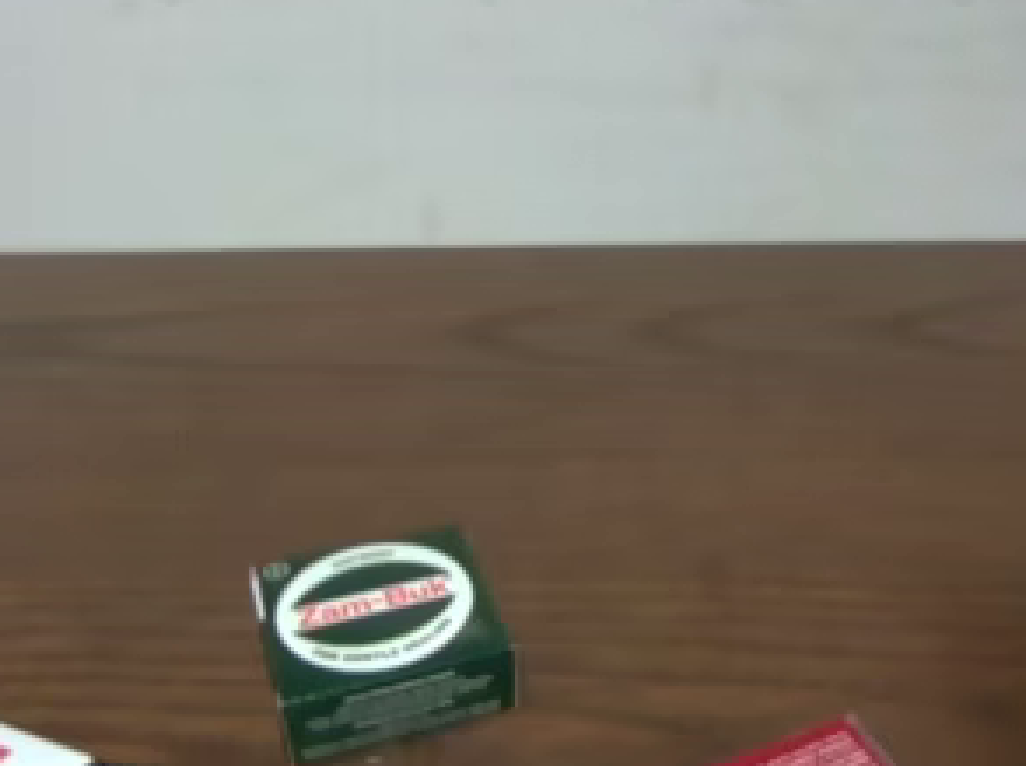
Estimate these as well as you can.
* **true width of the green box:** 6.3 centimeters
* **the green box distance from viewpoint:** 32.4 centimeters
